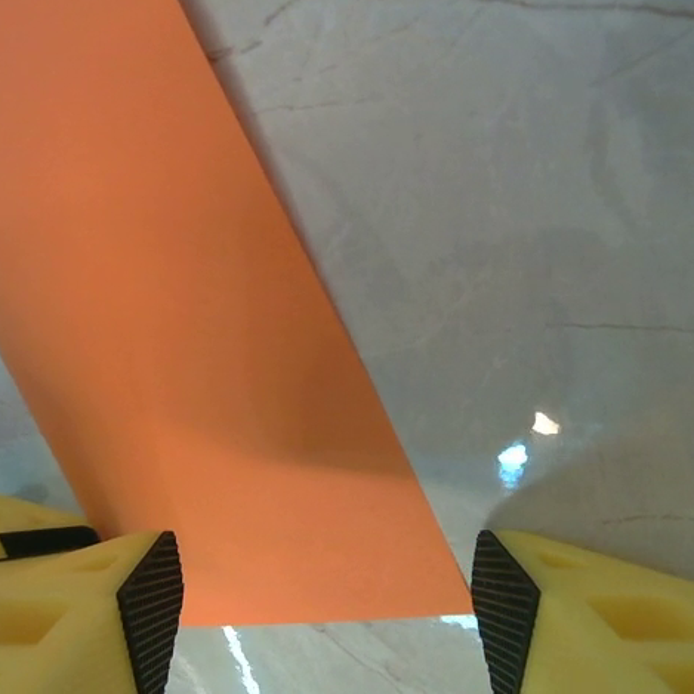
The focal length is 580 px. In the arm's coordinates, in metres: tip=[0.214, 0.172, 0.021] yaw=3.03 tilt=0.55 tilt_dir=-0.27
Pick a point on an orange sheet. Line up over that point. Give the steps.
Orange sheet: at (79, 160)
Going straight down, the gripper lands at: (365, 514)
Error right in the image ≈ -0.062 m
Error up in the image ≈ 0.059 m
Image right, in the arm's axes = (cos(yaw), sin(yaw)) = (cos(3.03), sin(3.03)) = (-0.994, 0.111)
Image up, in the arm's axes = (-sin(yaw), cos(yaw)) = (-0.111, -0.994)
Move = error right × image right + error up × image up = -0.062 × (-0.994, 0.111) + 0.059 × (-0.111, -0.994) = (0.055, -0.066) m
New position = tip + move = (0.214, 0.172) + (0.055, -0.066) = (0.269, 0.106) m
Distance to move = √(0.055² + (-0.066)²) = 0.086 m
Lined up before moving (within 0.02 m)? 0.086 ≥ 0.02, so no
